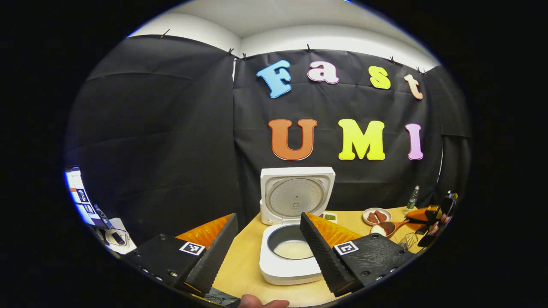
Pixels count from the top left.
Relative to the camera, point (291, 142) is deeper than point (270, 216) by 42 cm.
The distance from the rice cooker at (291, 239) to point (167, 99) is 95 cm.
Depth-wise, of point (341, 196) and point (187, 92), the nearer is point (187, 92).
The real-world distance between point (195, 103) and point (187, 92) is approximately 10 cm.
